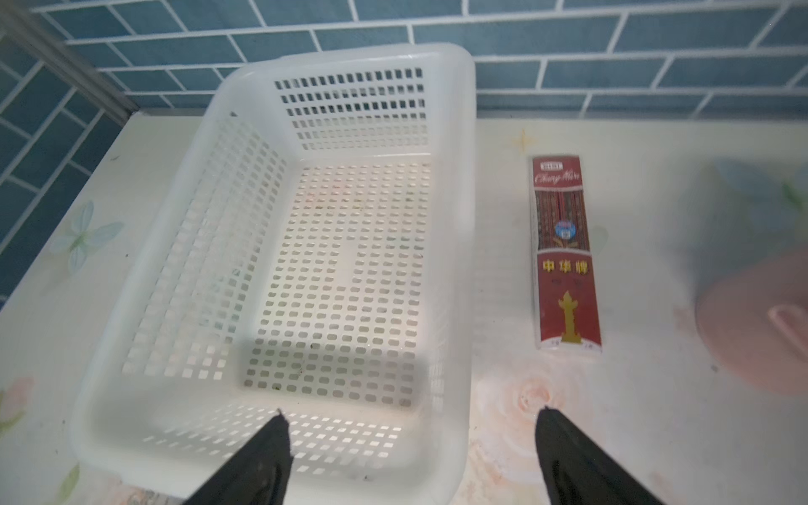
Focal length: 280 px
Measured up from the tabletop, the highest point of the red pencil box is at 0.7 inches.
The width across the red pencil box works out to 2.1 inches.
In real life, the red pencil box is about 7.5 inches long.
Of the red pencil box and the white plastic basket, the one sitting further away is the white plastic basket.
